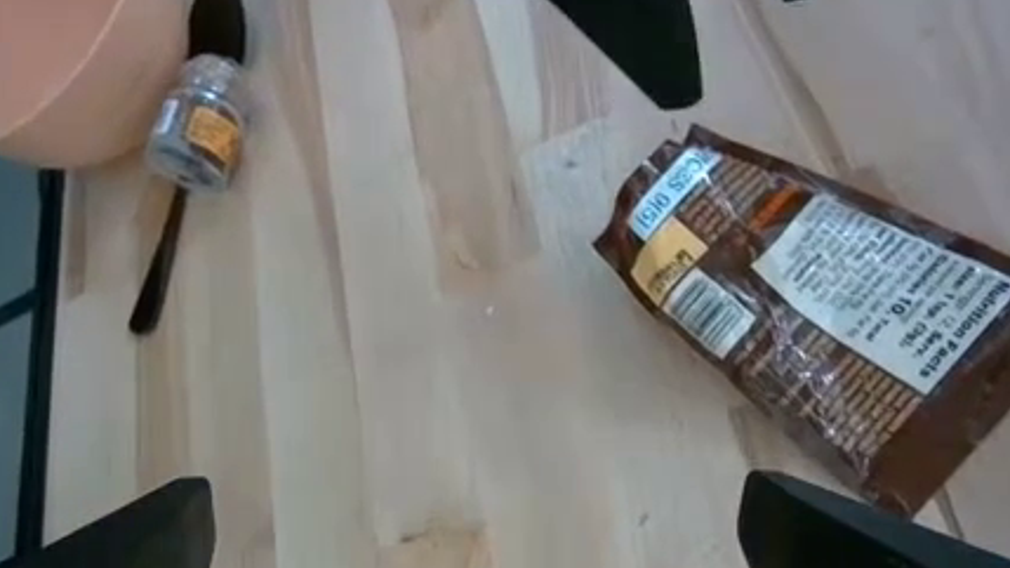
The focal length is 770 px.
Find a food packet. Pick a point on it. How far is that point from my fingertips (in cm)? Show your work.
Where the fingertips would meet: pixel (496, 517), depth ≈ 10.9 cm
Food packet: pixel (884, 331), depth ≈ 22.2 cm
Ahead = object depth - fingertip depth = 22.2 - 10.9 = 11.3 cm
Right of the fingertips ≈ 12.4 cm
Down from the fingertips ≈ -3.5 cm
Total distance = √(ahead² + right² + down²) = √(11.3² + 12.4² + (-3.5)²) = 17.1 cm
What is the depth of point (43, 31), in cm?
43.7
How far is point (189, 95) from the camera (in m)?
0.37
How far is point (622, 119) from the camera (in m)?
0.29
